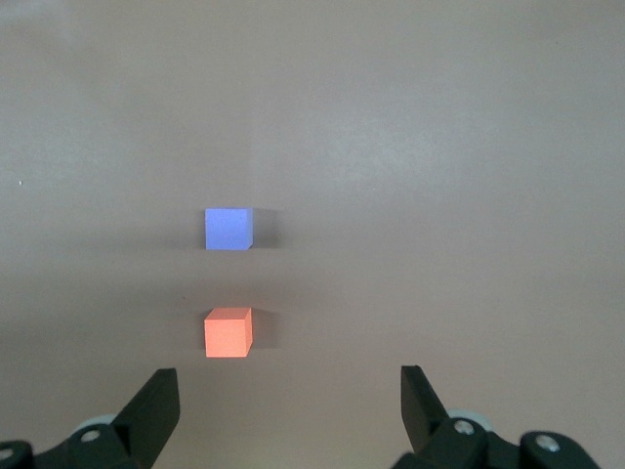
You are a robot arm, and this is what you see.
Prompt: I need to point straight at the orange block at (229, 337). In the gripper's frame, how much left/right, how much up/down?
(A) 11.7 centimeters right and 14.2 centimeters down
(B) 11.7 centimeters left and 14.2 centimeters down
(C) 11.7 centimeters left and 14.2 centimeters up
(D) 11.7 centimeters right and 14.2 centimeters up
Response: B

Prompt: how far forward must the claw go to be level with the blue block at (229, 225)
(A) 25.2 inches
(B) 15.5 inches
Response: B

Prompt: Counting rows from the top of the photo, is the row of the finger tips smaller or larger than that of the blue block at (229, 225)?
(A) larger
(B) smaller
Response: A

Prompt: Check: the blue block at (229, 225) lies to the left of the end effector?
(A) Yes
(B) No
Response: A

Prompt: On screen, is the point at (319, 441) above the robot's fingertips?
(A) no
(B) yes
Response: A

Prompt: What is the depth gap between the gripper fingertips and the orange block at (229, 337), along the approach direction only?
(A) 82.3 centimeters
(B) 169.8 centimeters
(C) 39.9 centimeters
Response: C

